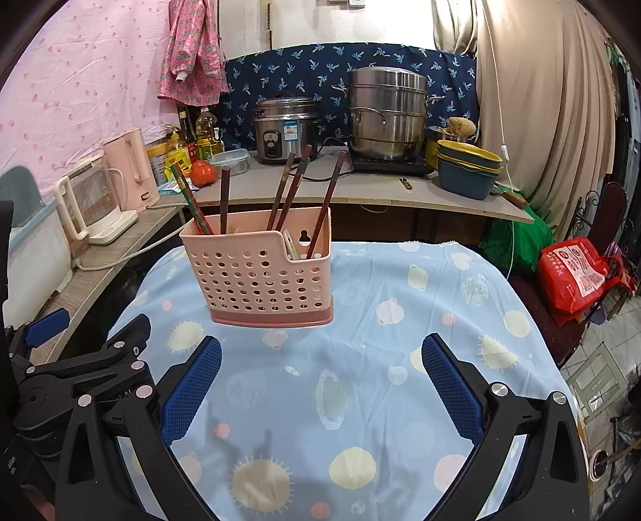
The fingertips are 6.4 inches off the tabletop.
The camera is 10.8 inches above the tabletop.
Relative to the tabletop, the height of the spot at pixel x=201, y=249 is 4.8 inches.
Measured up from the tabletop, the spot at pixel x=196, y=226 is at 5.1 inches.
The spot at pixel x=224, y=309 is 0.8 inches above the tabletop.
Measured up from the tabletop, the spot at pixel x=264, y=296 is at 2.0 inches.
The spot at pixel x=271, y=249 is 4.7 inches above the tabletop.
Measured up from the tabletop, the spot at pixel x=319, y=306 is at 0.9 inches.
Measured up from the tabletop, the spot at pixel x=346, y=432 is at 0.0 inches.
